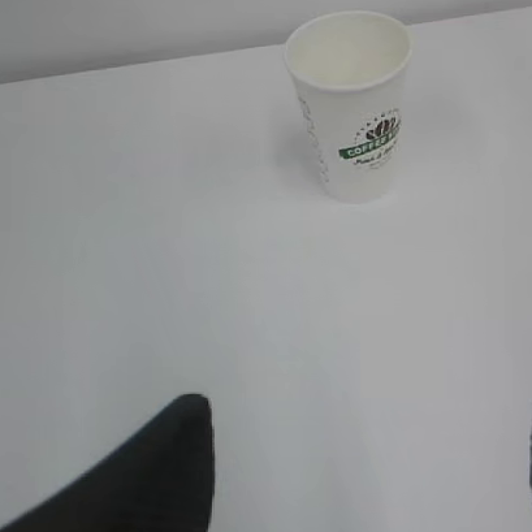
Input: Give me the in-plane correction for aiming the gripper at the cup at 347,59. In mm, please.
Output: 14 millimetres left and 50 millimetres up
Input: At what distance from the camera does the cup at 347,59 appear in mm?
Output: 477 millimetres
